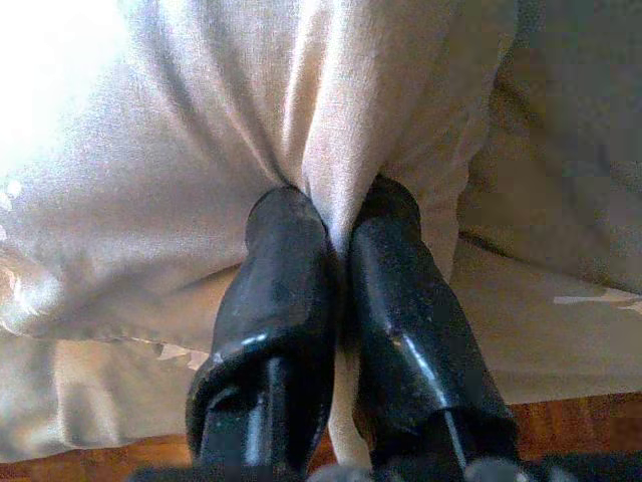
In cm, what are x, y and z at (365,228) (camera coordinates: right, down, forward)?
(0.8, -0.1, 6.8)

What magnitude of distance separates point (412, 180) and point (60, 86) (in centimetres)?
8.1

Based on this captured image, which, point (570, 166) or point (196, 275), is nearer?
point (196, 275)

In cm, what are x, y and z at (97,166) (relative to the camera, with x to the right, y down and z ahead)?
(-4.8, -1.5, 8.8)

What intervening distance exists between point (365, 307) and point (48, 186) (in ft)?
0.260

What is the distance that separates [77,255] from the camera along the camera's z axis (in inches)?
4.13

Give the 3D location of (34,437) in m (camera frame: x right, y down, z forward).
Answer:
(-0.195, 0.139, 0.278)

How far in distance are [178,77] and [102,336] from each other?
9.9 centimetres

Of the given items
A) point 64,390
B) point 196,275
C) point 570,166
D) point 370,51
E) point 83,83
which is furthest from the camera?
point 64,390

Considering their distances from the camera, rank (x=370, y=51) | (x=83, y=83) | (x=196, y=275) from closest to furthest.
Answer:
(x=370, y=51) < (x=83, y=83) < (x=196, y=275)

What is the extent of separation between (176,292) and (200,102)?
58mm

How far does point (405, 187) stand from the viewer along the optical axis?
0.292 feet

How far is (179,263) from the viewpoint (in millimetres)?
104

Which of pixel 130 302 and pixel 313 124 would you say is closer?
pixel 313 124

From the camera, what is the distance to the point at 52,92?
90 mm

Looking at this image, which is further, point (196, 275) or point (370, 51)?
point (196, 275)

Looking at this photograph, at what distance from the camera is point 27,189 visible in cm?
9.4

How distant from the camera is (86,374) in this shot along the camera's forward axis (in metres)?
0.240

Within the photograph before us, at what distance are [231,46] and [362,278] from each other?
4.7 cm

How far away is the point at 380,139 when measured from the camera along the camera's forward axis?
0.224 feet

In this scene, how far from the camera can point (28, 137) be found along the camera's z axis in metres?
0.093

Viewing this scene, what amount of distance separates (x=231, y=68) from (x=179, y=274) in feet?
0.187

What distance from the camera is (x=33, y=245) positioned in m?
0.104
